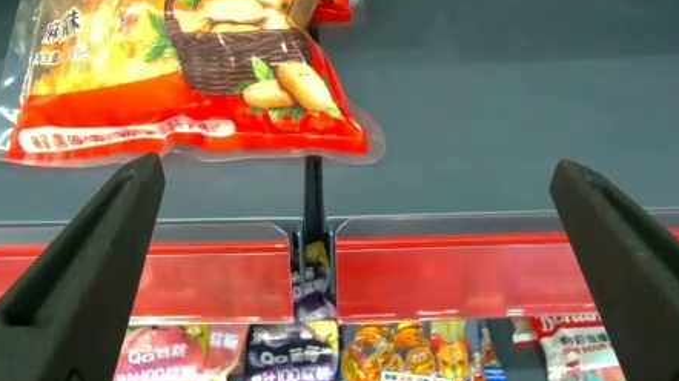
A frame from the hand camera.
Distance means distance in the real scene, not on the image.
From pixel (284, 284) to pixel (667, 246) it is 219 millimeters.
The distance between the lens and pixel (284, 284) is 291 millimeters.
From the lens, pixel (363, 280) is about 290 millimeters away.
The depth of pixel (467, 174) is 297 millimeters.
